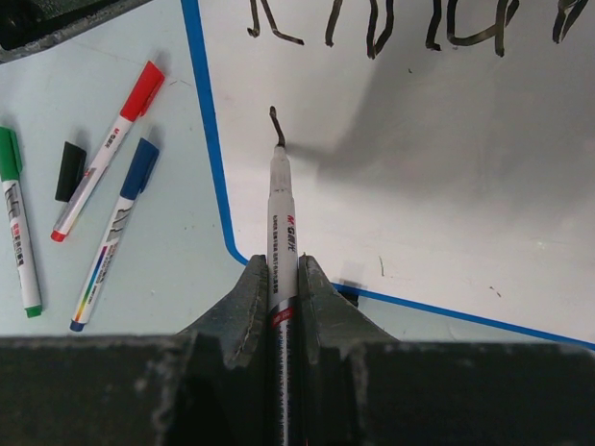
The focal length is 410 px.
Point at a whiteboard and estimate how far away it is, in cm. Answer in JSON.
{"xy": [492, 169], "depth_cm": 15.6}
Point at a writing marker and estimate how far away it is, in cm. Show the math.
Pixel: (150, 81)
Edge pixels: (58, 241), (157, 68)
Size in the image = √((157 - 58)² + (241 - 68)²) = 199 px
Physical size ≈ 14.0 cm
Distance = focal length · physical size / size in the image = 410 · 14.0 / 199 = 28.8 cm
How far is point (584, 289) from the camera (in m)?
0.191
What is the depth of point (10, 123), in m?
0.307
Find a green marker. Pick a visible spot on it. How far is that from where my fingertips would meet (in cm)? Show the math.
Where the fingertips would meet: at (286, 264), depth ≈ 14.9 cm
Green marker: at (5, 143), depth ≈ 30.0 cm
Ahead = object depth - fingertip depth = 30.0 - 14.9 = 15.1 cm
Right of the fingertips ≈ -20.7 cm
Down from the fingertips ≈ -7.1 cm
Total distance = √(ahead² + right² + down²) = √(15.1² + (-20.7)² + (-7.1)²) = 26.6 cm
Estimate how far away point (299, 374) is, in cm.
10.0
